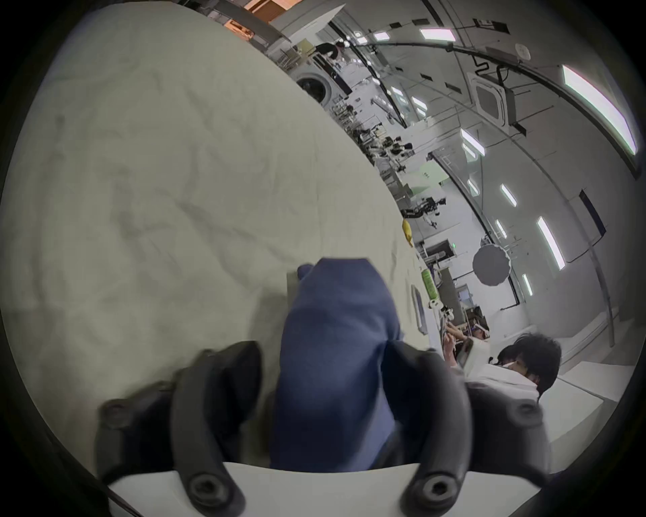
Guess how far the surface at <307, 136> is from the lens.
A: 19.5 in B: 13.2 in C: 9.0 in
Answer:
B
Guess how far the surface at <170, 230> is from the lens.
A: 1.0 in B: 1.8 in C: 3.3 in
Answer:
C
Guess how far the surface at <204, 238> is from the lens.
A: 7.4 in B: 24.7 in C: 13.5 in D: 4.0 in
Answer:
D
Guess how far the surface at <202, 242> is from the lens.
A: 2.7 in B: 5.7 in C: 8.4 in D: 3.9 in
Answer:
D
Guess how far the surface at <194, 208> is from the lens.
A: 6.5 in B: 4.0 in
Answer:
B
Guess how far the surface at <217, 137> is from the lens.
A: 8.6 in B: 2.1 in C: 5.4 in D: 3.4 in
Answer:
C
